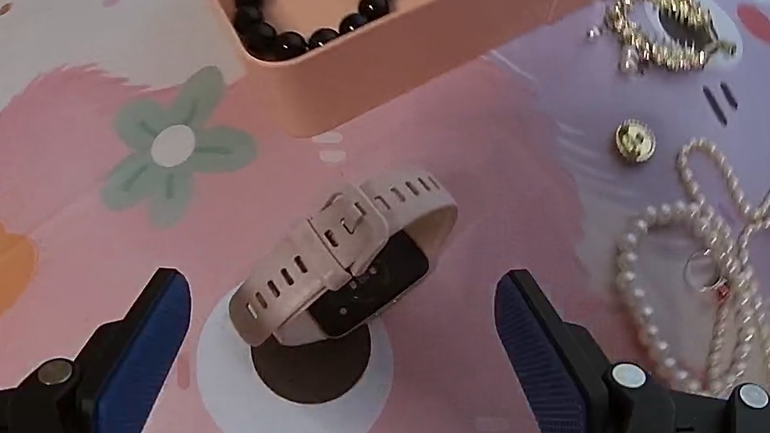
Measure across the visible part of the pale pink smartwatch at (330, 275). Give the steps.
Actual size ~ 6.7 cm
Edge pixels: (249, 345), (440, 184)
Size in pixels = sqrt((440 - 249)**2 + (345 - 184)**2) = 250 px
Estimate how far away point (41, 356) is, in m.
0.158
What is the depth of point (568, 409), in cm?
6.8
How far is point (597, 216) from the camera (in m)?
0.162
